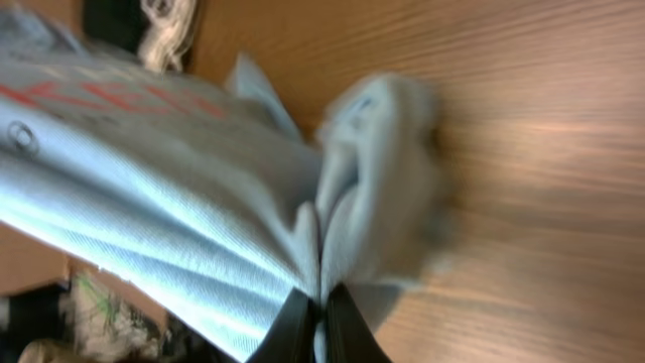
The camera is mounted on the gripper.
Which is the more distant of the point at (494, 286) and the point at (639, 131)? point at (494, 286)
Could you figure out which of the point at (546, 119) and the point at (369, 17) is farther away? point at (369, 17)
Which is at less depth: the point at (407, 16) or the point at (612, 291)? point at (612, 291)
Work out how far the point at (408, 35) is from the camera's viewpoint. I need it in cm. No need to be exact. 35
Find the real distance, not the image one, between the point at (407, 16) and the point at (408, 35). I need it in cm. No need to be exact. 2
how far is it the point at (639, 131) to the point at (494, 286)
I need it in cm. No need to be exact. 17
